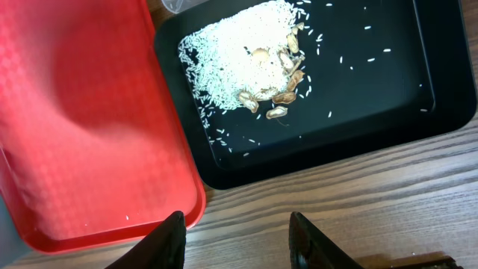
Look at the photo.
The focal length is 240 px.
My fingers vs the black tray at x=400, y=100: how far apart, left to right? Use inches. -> Roughly 6.8 in to the right for the black tray at x=400, y=100.
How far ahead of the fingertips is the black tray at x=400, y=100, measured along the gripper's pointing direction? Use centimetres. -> 17.6 cm along the approach axis.
